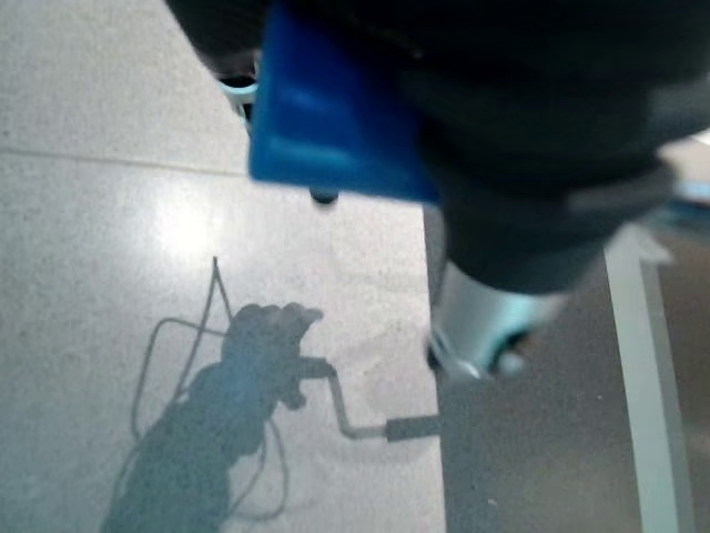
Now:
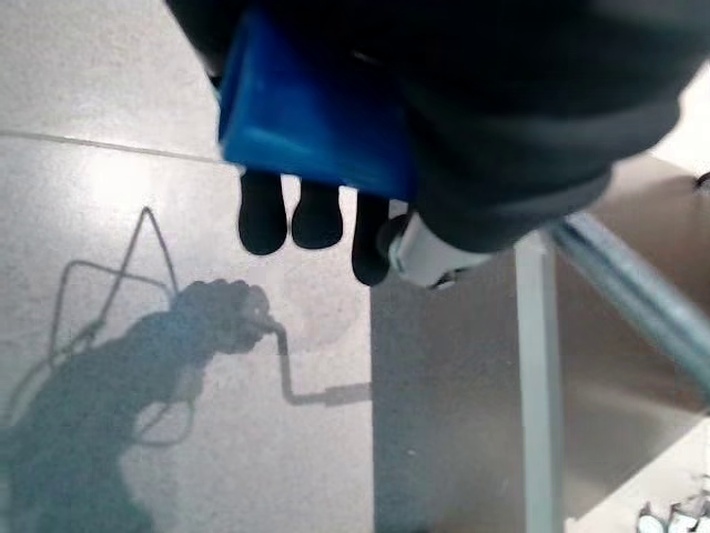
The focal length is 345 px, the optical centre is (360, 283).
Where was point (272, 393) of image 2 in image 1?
[327, 421]
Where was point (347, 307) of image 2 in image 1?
[407, 325]
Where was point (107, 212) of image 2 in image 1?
[167, 229]
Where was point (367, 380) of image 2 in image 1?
[434, 411]
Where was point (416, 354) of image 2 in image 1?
[488, 382]
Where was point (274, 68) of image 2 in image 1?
on the gripper
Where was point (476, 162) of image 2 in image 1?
on the gripper
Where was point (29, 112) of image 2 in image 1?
[101, 139]
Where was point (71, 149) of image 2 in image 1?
[138, 171]
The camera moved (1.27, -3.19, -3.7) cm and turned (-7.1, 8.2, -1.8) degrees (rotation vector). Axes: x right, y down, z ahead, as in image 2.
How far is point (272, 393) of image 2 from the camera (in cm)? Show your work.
Same point in image 1: (327, 421)
Lens distortion: small
Corrected for the turn = (327, 421) rotated by (7.1, -8.2, 1.8) degrees = (275, 374)
Disparity in y = 374 - 393 = -19 px
Pixels from centre = 374 - 283 = 91 px
Depth = (focal length * move down - pixels from centre * move ahead) / disparity = (345 * (-3.19) - 91 * (-3.7)) / (-19) = (-1100.55 - (-336.7)) / (-19) = -763.85 / (-19) = 40.2 cm
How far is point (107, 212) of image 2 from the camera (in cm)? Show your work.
Same point in image 1: (167, 229)
Lens distortion: small
Corrected for the turn = (167, 229) rotated by (7.1, -8.2, 1.8) degrees = (91, 168)
Disparity in y = 168 - 212 = -44 px
Pixels from centre = 168 - 283 = -115 px
Depth = (focal length * move down - pixels from centre * move ahead) / disparity = (345 * (-3.19) - (-115) * (-3.7)) / (-44) = (-1100.55 - 425.5) / (-44) = -1526.05 / (-44) = 34.7 cm
